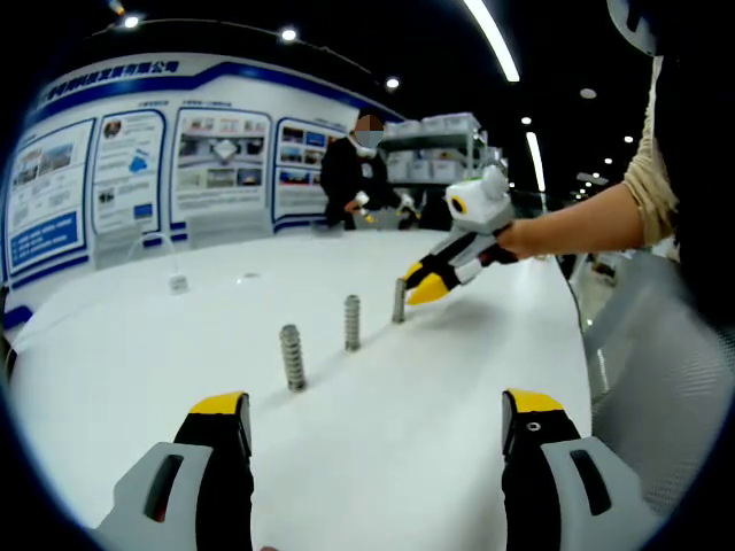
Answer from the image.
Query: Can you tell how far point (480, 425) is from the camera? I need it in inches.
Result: ~5.8 inches
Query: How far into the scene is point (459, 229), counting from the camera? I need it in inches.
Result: ~13.0 inches
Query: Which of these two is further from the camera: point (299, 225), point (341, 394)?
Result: Point (299, 225)
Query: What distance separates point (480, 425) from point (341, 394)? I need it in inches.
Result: ~4.5 inches
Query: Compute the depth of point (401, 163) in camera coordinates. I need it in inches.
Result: ~105.7 inches
